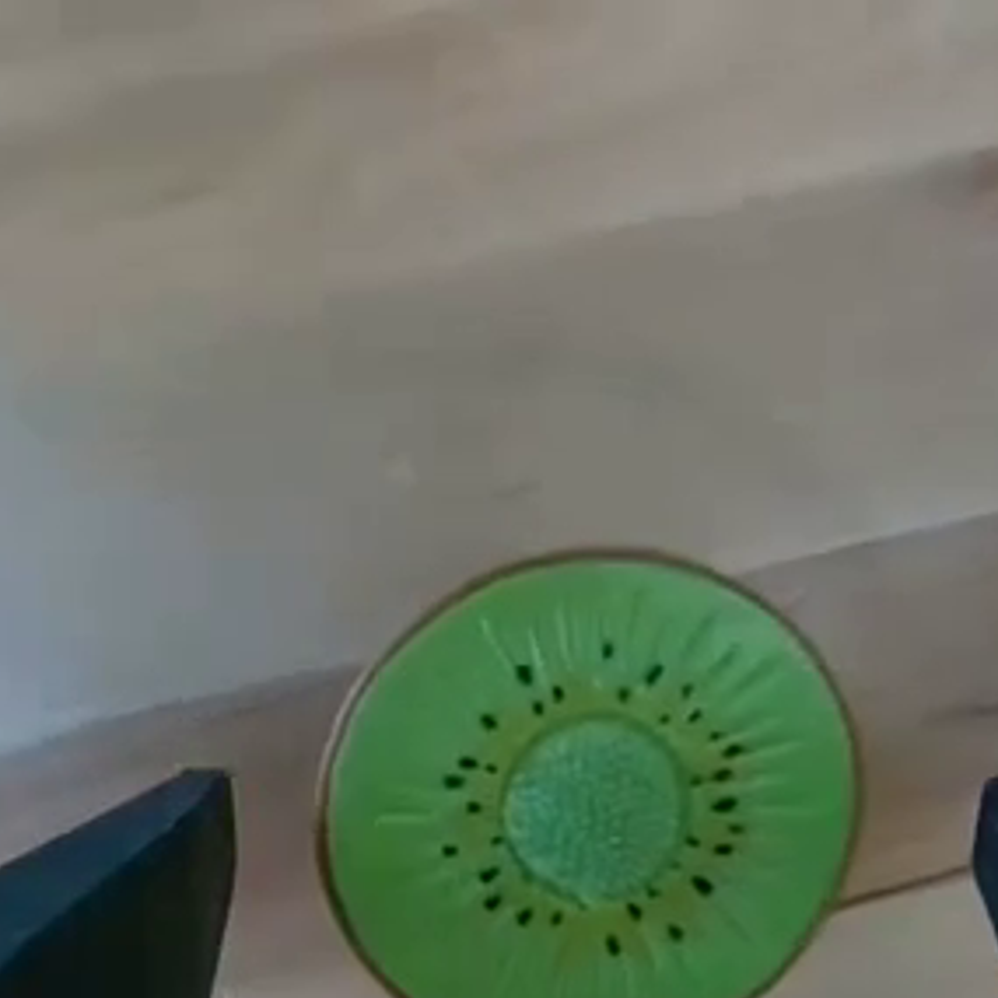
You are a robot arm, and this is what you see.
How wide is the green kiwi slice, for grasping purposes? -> 0.049m
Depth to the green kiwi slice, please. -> 0.104m
